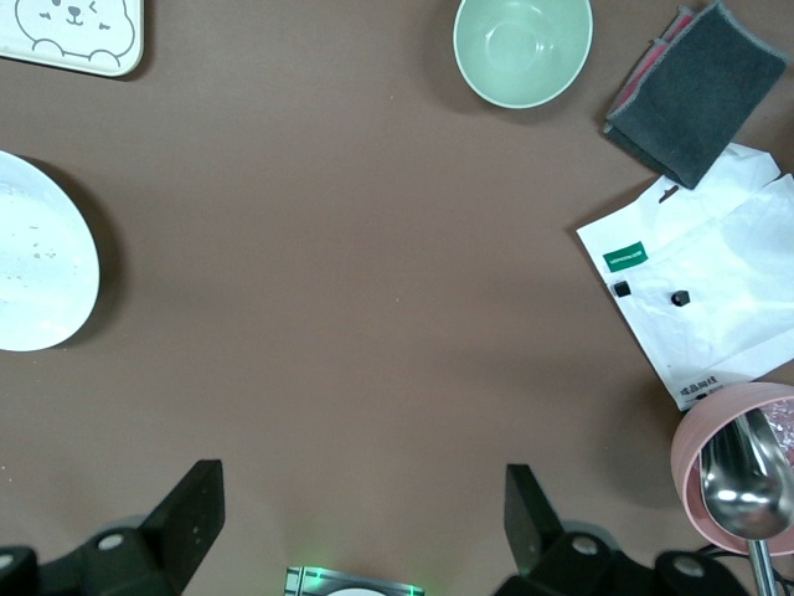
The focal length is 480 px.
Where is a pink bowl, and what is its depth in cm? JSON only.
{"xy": [728, 402], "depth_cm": 49.9}
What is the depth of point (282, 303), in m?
0.555
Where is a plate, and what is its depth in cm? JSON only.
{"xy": [47, 251], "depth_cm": 53.8}
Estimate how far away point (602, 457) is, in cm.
60.2
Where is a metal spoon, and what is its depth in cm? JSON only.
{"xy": [746, 468], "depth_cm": 52.6}
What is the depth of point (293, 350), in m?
0.572
